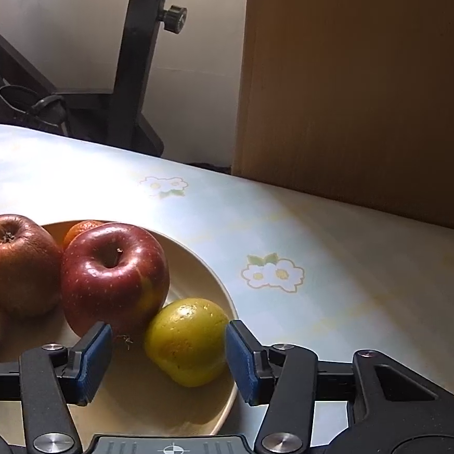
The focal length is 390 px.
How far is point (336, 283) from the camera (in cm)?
26.2
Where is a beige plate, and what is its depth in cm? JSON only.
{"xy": [135, 405], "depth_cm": 19.3}
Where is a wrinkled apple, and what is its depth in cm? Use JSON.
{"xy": [13, 265], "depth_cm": 20.3}
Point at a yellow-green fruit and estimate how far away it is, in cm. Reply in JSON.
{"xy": [187, 340], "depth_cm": 18.0}
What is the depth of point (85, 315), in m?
0.190
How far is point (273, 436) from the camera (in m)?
0.061
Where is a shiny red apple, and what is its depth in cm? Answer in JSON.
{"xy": [114, 275], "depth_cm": 18.9}
